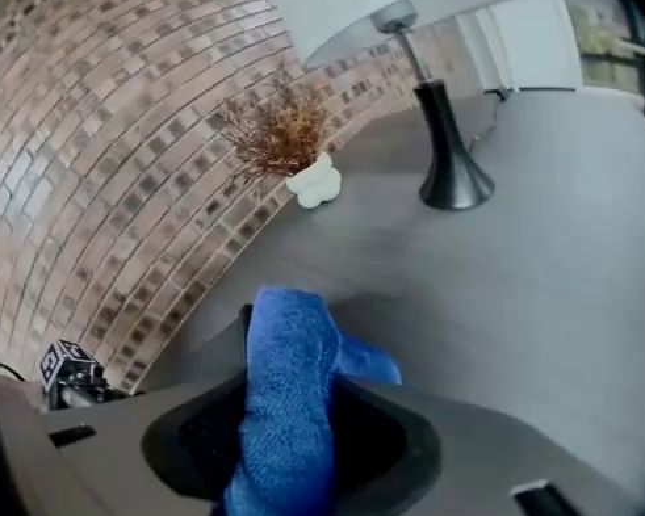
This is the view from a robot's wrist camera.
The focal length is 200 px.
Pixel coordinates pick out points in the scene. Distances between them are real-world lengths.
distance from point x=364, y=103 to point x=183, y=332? 109.8 cm
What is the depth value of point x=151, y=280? 45.1 cm
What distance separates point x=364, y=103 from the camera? 78.0 cm
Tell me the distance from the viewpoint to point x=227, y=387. 6.4 cm
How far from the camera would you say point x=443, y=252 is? 19.5 cm
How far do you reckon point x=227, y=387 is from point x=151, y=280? 60.5 cm
